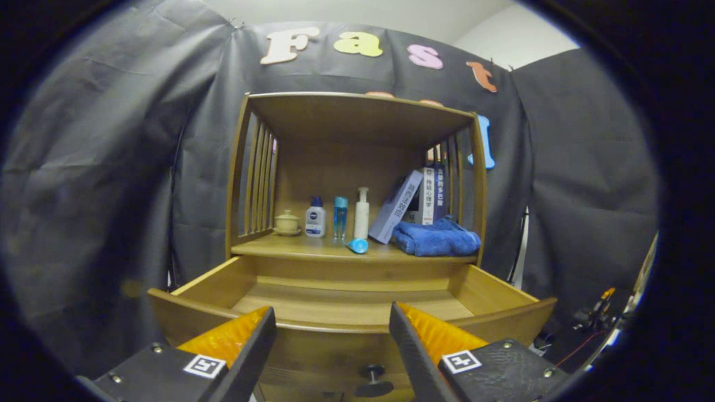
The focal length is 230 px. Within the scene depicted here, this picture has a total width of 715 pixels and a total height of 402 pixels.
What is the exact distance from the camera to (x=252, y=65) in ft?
2.602

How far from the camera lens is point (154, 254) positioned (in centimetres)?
52.8

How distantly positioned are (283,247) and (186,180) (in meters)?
0.517

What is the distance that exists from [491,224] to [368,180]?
59.3 cm

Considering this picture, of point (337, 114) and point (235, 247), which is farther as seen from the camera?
point (337, 114)

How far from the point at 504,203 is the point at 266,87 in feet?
3.930

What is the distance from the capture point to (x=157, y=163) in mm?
558

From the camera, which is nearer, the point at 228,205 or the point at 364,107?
the point at 228,205

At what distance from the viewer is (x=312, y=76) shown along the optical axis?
0.841 metres

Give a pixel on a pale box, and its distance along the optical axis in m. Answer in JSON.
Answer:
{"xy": [395, 206], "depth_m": 0.623}

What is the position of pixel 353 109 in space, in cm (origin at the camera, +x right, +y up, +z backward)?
(-0.6, 26.4, -52.7)

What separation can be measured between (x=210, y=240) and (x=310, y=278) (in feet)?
1.491

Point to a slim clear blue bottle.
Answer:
[340, 218]

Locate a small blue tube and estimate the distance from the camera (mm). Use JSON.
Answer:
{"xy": [357, 245], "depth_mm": 451}

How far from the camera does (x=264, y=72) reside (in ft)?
2.668

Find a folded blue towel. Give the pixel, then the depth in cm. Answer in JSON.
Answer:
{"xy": [437, 238], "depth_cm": 44.6}

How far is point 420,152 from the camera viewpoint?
804 millimetres

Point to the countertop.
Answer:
(301, 247)

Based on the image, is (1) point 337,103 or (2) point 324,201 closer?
(1) point 337,103

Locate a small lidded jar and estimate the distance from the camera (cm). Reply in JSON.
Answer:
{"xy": [287, 223], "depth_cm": 63.8}

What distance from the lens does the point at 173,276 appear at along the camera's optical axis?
1.931 feet

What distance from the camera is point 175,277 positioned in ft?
1.948

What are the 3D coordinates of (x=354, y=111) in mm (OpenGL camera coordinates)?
(-3, 262, -534)
